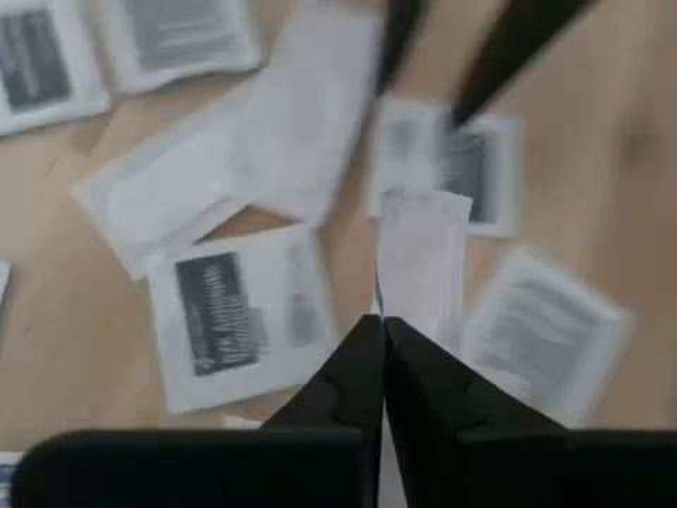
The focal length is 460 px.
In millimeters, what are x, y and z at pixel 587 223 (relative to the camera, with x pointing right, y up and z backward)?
(93, 11, -171)

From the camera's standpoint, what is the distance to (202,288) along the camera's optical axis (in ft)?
0.485

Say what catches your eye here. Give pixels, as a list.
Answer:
- narrow white packet [422,268]

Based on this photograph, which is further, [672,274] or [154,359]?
[672,274]

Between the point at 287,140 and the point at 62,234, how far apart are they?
80 millimetres

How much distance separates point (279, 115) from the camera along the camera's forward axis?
0.538 feet

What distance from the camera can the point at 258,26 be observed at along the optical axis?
0.559ft

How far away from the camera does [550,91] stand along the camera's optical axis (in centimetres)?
18.1

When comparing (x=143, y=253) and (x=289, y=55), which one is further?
(x=289, y=55)

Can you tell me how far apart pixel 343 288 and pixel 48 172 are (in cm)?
10.4

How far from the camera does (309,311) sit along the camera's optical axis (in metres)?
0.151

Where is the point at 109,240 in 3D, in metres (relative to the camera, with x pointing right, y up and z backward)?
(-0.074, 0.004, -0.147)

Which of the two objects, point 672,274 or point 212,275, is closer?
point 212,275

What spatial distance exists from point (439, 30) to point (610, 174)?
3.43 inches

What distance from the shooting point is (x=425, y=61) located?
176 mm

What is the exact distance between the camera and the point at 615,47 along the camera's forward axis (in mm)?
190

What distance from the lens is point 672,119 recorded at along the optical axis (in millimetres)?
186

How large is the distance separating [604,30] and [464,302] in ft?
0.439
